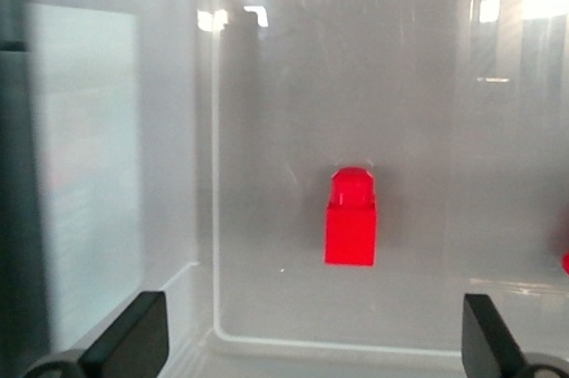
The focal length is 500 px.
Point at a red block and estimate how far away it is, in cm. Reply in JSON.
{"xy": [353, 215], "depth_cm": 29.3}
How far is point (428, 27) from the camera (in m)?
0.31
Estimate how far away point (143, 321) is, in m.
0.14
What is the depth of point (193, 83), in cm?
32.8
